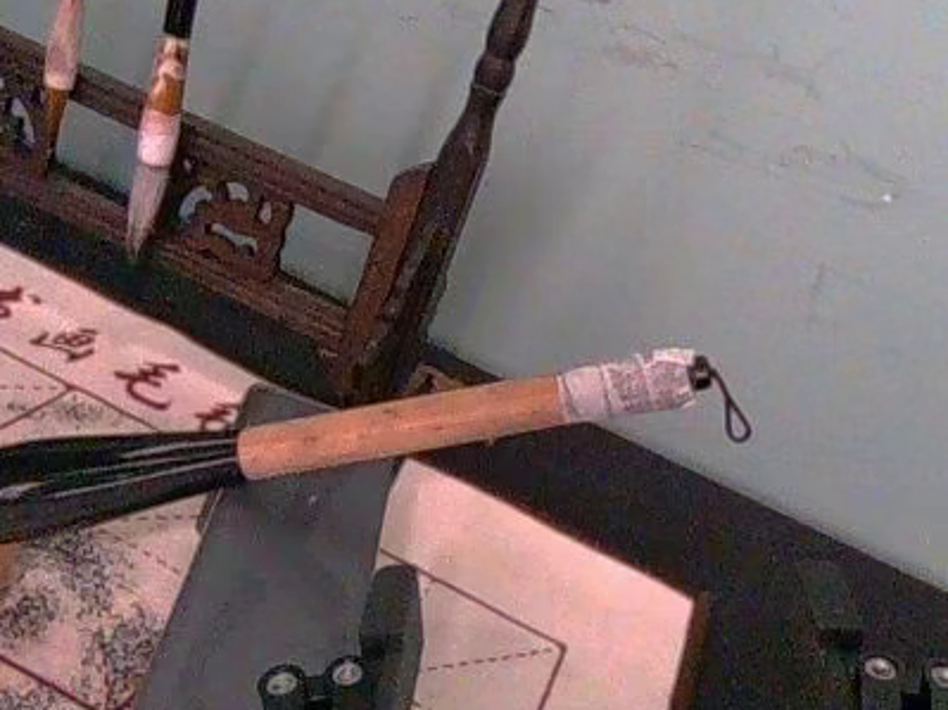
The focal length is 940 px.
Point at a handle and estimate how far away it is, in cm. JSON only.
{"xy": [652, 381], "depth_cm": 22.0}
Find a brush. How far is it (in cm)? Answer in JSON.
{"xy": [167, 89], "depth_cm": 30.4}
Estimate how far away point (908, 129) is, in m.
0.372
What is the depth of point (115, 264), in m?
0.415
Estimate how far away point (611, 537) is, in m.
0.379
